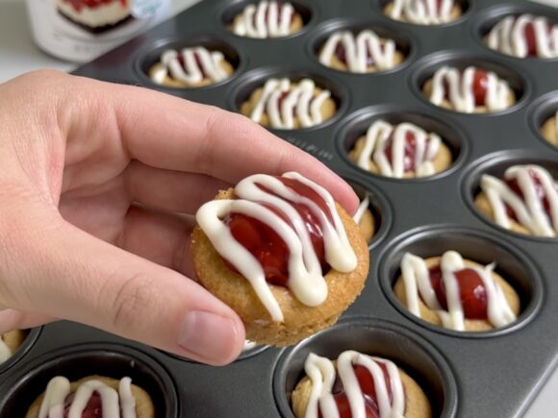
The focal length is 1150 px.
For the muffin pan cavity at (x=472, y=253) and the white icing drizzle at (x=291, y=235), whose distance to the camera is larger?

muffin pan cavity

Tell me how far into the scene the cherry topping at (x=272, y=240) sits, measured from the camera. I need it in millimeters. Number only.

277

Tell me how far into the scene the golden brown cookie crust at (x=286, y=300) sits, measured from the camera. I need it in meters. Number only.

0.279

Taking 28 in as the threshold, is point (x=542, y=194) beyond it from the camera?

Nope

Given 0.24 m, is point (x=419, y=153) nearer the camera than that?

Nope

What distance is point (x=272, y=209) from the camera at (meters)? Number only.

0.280

